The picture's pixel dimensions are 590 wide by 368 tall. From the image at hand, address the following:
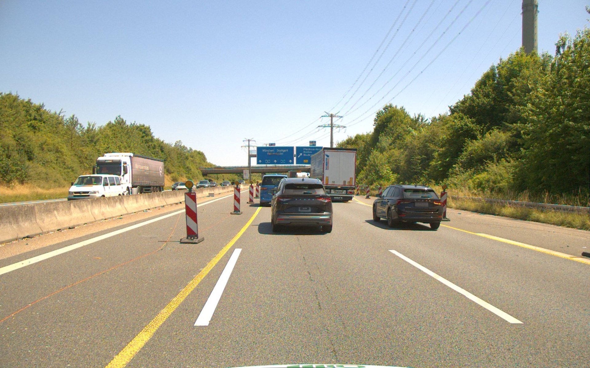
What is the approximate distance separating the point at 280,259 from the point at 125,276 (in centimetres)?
308

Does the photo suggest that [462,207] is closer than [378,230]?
No

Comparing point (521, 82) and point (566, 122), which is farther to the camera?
point (521, 82)

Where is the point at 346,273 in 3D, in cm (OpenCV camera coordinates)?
(79, 148, 835)

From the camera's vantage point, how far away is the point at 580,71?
26.8m

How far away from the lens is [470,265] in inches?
372

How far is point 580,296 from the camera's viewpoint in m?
7.00

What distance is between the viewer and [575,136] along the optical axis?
23.8 meters

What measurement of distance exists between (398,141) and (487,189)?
44.5m

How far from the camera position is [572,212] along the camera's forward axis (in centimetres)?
1992

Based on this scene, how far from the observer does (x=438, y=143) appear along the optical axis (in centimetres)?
5349

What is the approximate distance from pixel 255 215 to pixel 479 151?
24289 millimetres

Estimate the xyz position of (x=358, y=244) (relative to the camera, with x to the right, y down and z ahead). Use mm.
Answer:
(1427, 1493, 12144)

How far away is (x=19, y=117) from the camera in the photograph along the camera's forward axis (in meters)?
67.3

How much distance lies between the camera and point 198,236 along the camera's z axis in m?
12.4

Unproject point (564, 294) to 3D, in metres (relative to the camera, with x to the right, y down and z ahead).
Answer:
(3.75, 1.54, 7.04)

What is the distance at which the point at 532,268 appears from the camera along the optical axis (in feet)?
30.4

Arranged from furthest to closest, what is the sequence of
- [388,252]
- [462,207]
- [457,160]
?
1. [457,160]
2. [462,207]
3. [388,252]

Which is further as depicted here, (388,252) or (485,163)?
(485,163)

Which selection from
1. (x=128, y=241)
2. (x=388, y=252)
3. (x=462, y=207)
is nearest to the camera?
(x=388, y=252)

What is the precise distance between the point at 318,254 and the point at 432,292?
3.80 m

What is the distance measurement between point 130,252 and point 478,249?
26.1 feet

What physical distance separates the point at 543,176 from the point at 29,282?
28.6 m
